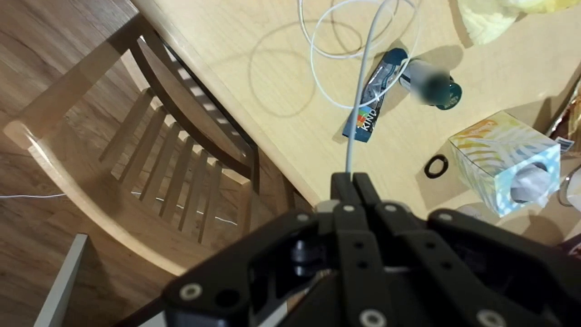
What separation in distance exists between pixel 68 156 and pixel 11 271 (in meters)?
1.644

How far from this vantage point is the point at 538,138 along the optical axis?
54.0 cm

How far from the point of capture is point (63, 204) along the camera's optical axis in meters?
1.432

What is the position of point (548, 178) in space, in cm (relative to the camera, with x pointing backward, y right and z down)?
(-53.9, 41.4, 2.3)

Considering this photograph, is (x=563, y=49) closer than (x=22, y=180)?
Yes

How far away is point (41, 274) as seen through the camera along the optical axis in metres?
1.624

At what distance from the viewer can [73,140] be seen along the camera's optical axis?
439 mm

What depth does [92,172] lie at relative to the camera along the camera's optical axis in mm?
458

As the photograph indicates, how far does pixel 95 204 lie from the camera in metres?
0.446

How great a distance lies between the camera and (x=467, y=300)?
7.4 cm

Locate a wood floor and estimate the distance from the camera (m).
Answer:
(49, 45), 1.099 m

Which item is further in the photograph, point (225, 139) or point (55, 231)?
point (55, 231)

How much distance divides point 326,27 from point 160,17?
0.226 metres

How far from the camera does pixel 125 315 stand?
190.0cm

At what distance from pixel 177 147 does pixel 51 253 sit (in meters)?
1.289

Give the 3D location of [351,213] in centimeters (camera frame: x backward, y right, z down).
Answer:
(-12.4, 2.2, 1.8)

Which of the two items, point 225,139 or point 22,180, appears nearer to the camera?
point 225,139

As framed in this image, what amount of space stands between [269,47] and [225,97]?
99 millimetres
